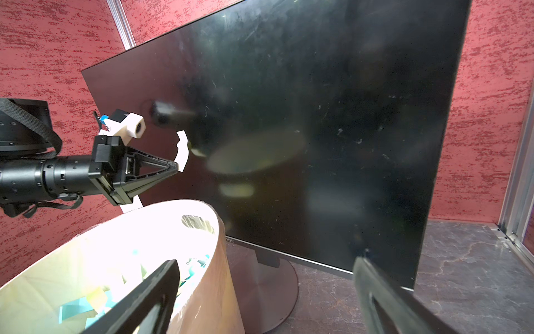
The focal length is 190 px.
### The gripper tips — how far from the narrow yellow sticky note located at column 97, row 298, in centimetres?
36.4 centimeters.

